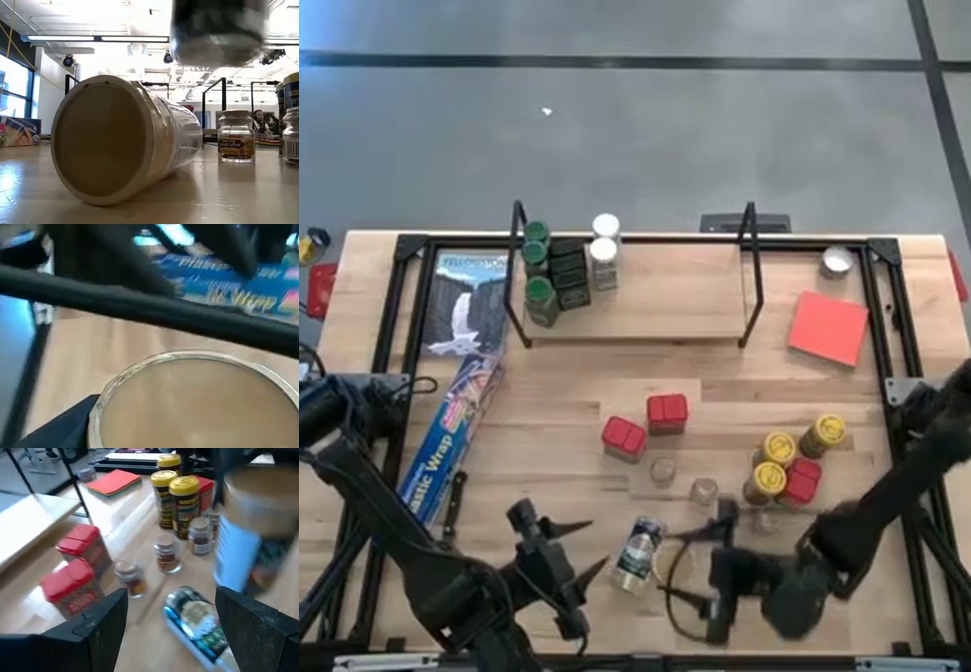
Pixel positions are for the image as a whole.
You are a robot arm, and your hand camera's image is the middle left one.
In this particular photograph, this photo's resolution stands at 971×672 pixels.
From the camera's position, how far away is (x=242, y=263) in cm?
19.2

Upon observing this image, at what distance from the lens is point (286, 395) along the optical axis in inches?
3.43

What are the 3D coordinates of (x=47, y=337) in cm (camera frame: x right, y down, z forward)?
(-13.2, 0.2, 43.9)

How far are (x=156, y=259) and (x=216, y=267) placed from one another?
92 millimetres

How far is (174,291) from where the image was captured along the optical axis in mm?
167

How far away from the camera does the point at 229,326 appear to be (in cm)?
6.3

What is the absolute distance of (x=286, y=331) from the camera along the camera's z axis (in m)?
0.06

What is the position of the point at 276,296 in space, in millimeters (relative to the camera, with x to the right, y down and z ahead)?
(181, -56, 467)

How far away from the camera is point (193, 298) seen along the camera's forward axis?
1.627ft

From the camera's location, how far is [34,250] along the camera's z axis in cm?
19.6

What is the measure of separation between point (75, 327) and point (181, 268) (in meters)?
0.17

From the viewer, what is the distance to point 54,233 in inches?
7.05

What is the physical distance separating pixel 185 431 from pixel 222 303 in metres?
0.42

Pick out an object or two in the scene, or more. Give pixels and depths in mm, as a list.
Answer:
- tan-lidded jar (201, 436): 83 mm

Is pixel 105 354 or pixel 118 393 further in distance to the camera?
pixel 105 354

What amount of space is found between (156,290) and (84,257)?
5.0 centimetres

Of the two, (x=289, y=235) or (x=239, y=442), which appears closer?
(x=239, y=442)

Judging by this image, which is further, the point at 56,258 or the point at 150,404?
the point at 56,258
